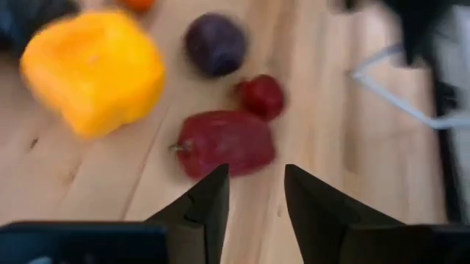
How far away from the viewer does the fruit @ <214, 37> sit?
20.7 centimeters.
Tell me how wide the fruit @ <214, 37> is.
5.7 centimeters.
